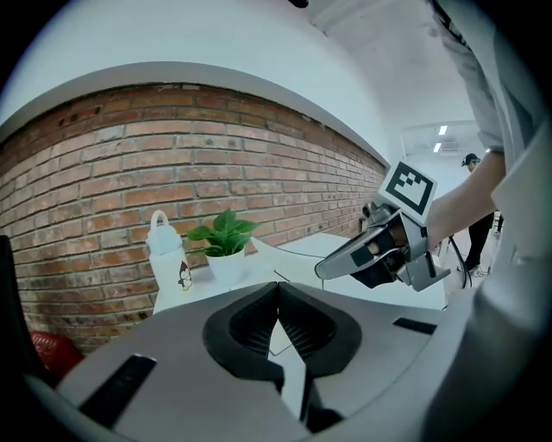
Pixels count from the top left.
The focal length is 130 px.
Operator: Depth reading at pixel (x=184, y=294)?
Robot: 24.3 cm.
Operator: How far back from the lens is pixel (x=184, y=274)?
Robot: 25.2 cm.
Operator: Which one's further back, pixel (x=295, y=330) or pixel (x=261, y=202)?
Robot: Pixel (x=261, y=202).
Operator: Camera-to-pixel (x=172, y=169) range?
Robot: 34.4 cm.
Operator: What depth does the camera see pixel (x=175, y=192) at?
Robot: 35.9 cm.
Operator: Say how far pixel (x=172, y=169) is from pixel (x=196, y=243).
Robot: 26.4 cm.
